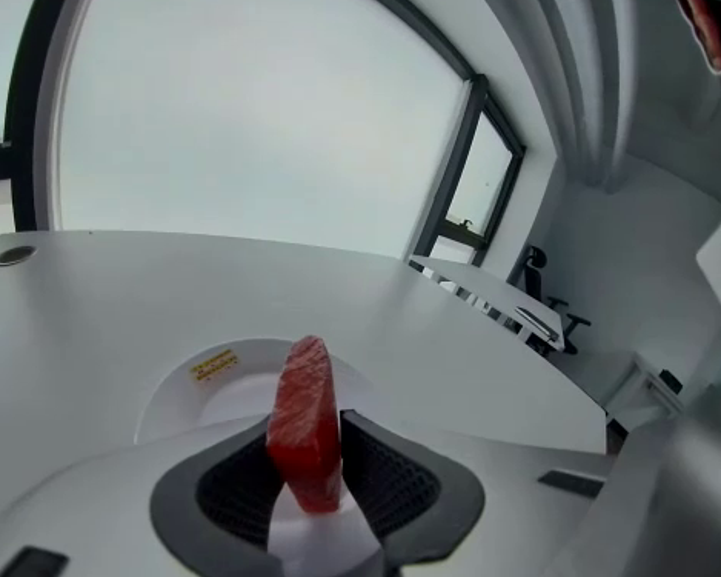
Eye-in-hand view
Q: Can you tell how far the plate at pixel column 182, row 394 is from the camera?
Options: 23.2 centimeters | 12.0 centimeters | 45.2 centimeters | 6.1 centimeters
A: 12.0 centimeters
Q: What's the z-distance of pixel column 451, row 353 from the camera?
Options: 31.2 centimeters | 83.5 centimeters | 51.0 centimeters
A: 31.2 centimeters
Q: Depth reading at pixel column 299, row 86?
Options: 60.1 centimeters | 125.9 centimeters
A: 60.1 centimeters
Q: Which of pixel column 385, row 496 and pixel column 500, row 171 is the camera farther from?
Options: pixel column 385, row 496 | pixel column 500, row 171
A: pixel column 500, row 171
Q: Of pixel column 260, row 193 and pixel column 132, row 126, which is a longer way from the camera?
Options: pixel column 132, row 126 | pixel column 260, row 193
A: pixel column 260, row 193
Q: How far from the plate at pixel column 182, row 394 is pixel column 260, row 193?
Options: 39.2 centimeters | 20.7 centimeters | 74.2 centimeters
A: 74.2 centimeters
Q: Looking at this photo, what's the depth of pixel column 438, row 370?
Options: 73.9 centimeters | 16.1 centimeters | 44.4 centimeters | 26.7 centimeters
A: 26.7 centimeters
Q: How far does pixel column 451, row 353 sit from pixel column 385, row 496?
Options: 51.5 centimeters | 26.9 centimeters | 98.6 centimeters | 14.0 centimeters
A: 26.9 centimeters
